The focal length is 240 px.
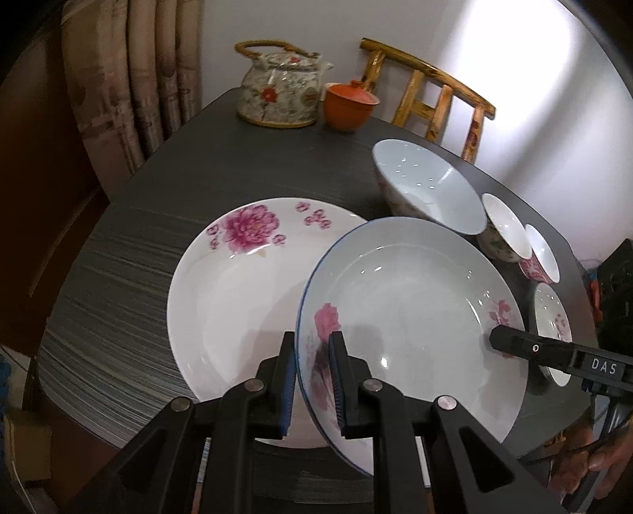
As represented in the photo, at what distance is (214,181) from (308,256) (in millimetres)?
140

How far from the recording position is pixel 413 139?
41.9 centimetres

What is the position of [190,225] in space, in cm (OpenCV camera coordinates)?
(-11.4, -4.5, 20.4)

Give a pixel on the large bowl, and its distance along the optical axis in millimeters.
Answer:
[427, 182], 280 millimeters

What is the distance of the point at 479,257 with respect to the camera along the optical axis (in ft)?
0.53

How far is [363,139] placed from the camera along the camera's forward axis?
1.173 ft

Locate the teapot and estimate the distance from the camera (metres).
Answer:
[279, 93], 0.269 metres

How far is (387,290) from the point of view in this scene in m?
0.16

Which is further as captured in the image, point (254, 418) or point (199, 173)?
point (199, 173)

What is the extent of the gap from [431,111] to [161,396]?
2.460ft

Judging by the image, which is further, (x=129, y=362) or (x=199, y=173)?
(x=199, y=173)

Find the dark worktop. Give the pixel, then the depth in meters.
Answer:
(166, 166), 0.236 meters

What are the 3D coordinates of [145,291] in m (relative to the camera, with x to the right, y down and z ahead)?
(-0.136, 0.015, 0.164)

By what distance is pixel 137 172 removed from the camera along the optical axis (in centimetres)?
22.3

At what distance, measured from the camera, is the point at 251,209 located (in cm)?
18.5

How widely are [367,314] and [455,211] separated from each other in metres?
0.21

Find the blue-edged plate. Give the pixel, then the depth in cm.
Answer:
(412, 316), 15.7 cm

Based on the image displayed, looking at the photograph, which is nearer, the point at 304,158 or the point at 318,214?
the point at 318,214

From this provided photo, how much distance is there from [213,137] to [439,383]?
14.81 inches

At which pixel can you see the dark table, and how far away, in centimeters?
(166, 222), 20.0 centimeters

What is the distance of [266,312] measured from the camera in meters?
0.17

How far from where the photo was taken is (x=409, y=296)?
0.16 meters

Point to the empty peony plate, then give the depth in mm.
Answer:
[237,301], 166 mm
